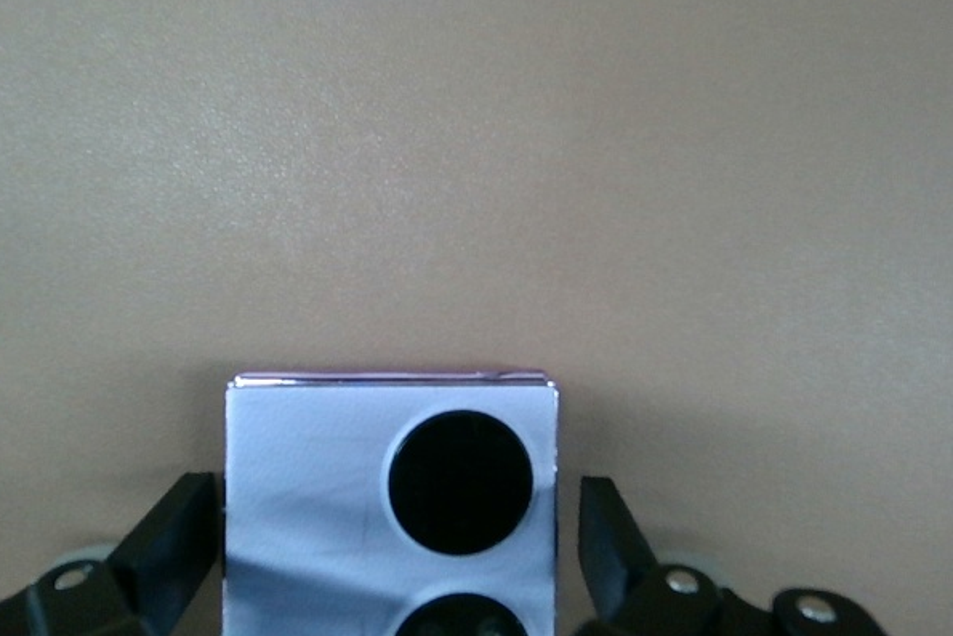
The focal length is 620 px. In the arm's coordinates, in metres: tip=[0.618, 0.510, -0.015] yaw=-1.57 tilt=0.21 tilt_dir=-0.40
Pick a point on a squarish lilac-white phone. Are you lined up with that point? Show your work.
Squarish lilac-white phone: pixel (313, 487)
Going straight down, the gripper lands at: (403, 492)
Error right in the picture ≈ -0.020 m
Error up in the picture ≈ 0.010 m
Picture right, in the arm's axes = (cos(yaw), sin(yaw)) = (cos(-1.57), sin(-1.57)) = (0.001, -1.000)
Picture up, in the arm's axes = (-sin(yaw), cos(yaw)) = (1.000, 0.001)
Move = error right * picture right + error up * picture up = -0.020 * (0.001, -1.000) + 0.010 * (1.000, 0.001) = (0.010, 0.020) m
New position = tip + move = (0.618, 0.510) + (0.010, 0.020) = (0.628, 0.530) m
Distance to move = sqrt(0.010^2 + 0.020^2) = 0.022 m
Lined up (within 0.02 m)? 0.022 >= 0.02, so no
